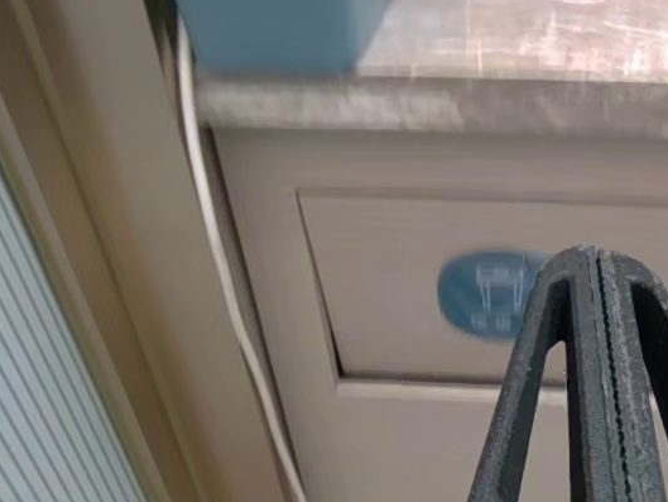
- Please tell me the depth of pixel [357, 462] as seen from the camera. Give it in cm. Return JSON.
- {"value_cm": 74.0}
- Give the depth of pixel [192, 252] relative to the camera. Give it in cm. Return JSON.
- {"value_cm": 56.0}
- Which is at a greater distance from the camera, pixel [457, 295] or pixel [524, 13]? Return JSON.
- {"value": "pixel [457, 295]"}
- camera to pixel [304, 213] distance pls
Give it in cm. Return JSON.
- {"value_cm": 59.0}
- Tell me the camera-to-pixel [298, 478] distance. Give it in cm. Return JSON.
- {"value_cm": 76.2}
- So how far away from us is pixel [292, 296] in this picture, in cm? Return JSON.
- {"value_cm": 63.3}
